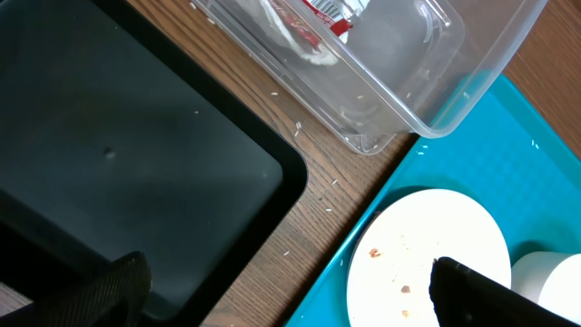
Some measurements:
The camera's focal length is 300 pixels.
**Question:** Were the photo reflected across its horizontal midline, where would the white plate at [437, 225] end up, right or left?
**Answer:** right

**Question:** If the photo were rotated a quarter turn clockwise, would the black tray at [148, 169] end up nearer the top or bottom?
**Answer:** top

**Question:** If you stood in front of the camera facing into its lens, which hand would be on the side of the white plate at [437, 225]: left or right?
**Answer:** left

